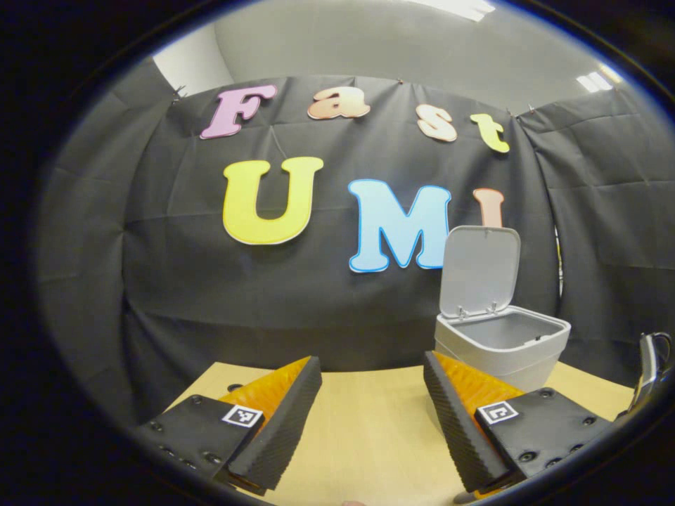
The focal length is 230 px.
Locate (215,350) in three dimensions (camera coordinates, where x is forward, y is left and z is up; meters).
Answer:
(0.613, 0.421, -0.360)

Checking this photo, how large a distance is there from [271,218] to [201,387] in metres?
0.61

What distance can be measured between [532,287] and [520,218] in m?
0.35

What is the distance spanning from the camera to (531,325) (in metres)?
0.30

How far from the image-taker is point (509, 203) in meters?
0.72

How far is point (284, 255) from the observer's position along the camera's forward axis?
63.9cm

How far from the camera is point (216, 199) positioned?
24.87 inches

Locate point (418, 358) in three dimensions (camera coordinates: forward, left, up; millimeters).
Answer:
(656, -267, -412)

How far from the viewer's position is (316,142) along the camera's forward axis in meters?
0.67

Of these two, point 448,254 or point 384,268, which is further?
point 384,268

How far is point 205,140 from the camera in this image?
0.64 meters

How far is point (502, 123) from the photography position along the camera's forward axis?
0.75 meters

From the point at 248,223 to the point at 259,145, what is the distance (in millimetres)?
313

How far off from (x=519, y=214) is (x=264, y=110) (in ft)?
3.76

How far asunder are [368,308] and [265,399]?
599mm

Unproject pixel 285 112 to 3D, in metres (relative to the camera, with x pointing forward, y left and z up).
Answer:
(0.665, 0.210, 0.588)

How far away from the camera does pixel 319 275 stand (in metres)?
0.64

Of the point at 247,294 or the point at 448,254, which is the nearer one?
the point at 448,254

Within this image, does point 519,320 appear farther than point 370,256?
No

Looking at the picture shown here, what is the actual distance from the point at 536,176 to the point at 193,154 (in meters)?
1.54

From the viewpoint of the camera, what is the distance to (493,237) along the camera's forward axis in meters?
0.38
